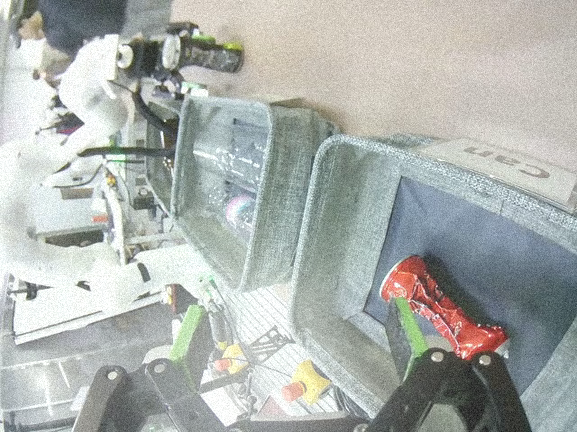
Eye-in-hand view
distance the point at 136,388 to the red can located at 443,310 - 23.7 centimetres.
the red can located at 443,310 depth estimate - 24.4 centimetres.
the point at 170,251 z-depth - 92.2 centimetres.
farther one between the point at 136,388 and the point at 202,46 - The point at 202,46.
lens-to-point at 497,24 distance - 20.2 centimetres.
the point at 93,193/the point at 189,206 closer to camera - The point at 189,206.
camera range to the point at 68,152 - 56.5 centimetres.
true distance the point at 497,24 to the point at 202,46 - 42.8 centimetres.
